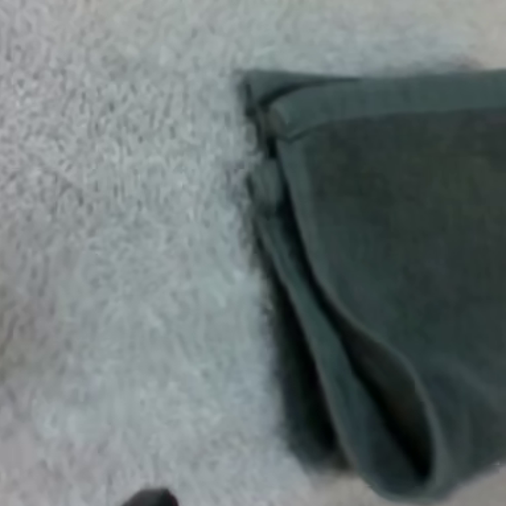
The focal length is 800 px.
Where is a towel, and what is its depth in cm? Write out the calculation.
Position in the image: (408, 194)
Edge pixels: (402, 78), (424, 502)
Apparent span = √((424 - 402)² + (502 - 78)²) = 425 px
True span ≈ 14.7 cm
Depth = focal length · true span / apparent span = 800 · 14.7 / 425 = 27.7 cm
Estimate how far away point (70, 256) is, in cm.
21.8
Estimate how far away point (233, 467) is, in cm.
25.4
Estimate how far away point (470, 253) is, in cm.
31.4
